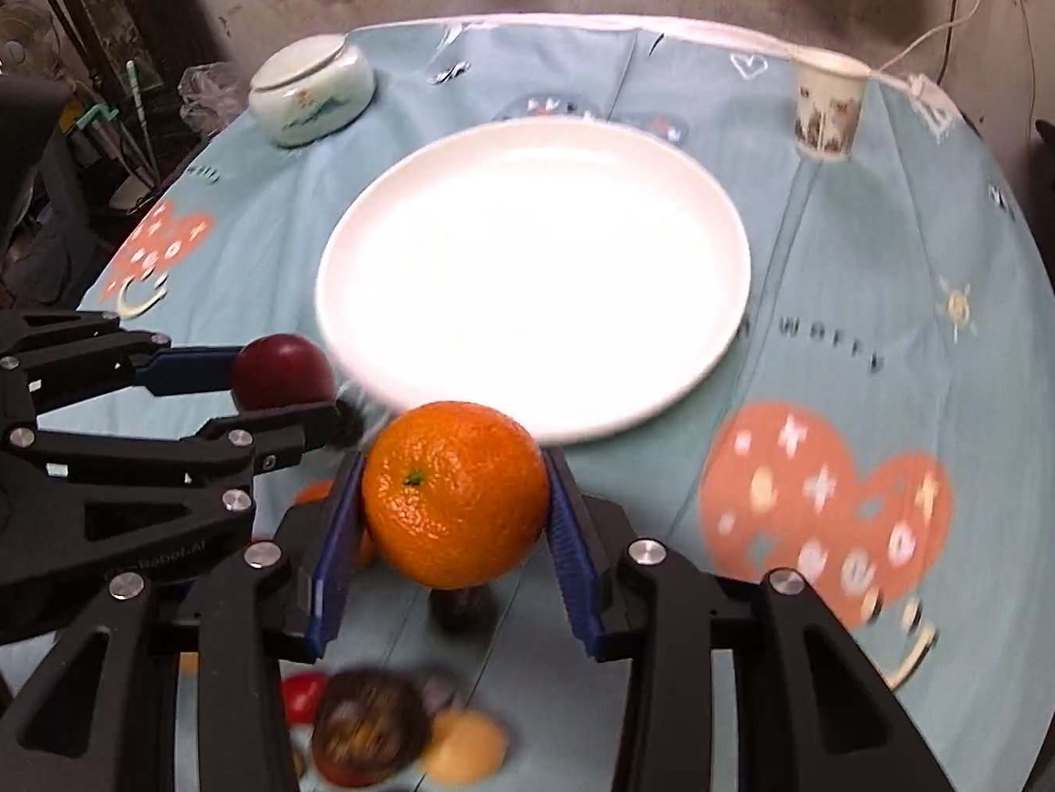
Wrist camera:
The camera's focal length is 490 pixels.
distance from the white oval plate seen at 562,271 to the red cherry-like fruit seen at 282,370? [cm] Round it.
Around 18 cm.
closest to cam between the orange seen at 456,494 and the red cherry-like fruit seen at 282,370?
The orange.
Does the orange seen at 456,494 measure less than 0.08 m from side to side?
Yes.
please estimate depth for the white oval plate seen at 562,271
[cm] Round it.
Around 28 cm.
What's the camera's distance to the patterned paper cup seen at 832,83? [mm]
Around 233 mm.
